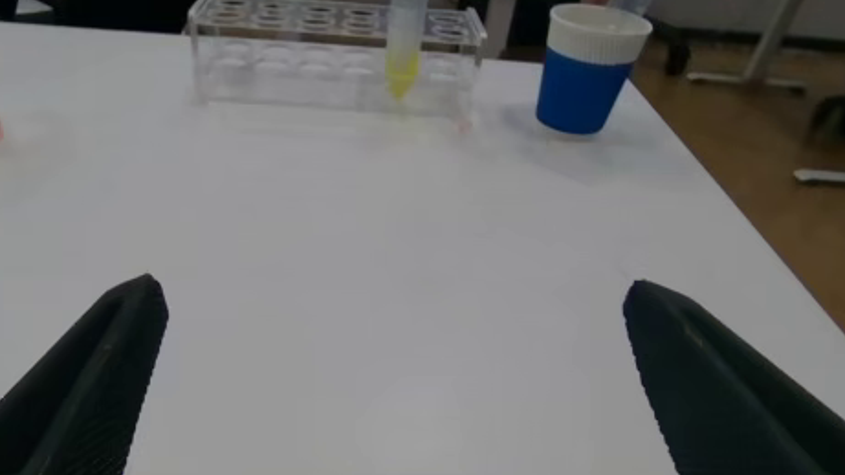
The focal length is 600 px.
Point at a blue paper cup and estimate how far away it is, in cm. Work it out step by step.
Pixel: (598, 33)
Opposite edges: (545, 64), (627, 75)
Size in pixels = sqrt((627 - 545)^2 + (75 - 64)^2) = 83 px
Physical size: about 6.3 cm
Depth = focal length * physical size / size in pixels = 600 * 6.3 / 83 = 45.5 cm
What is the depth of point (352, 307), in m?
0.334
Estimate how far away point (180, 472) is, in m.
0.251
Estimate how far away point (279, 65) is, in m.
0.503
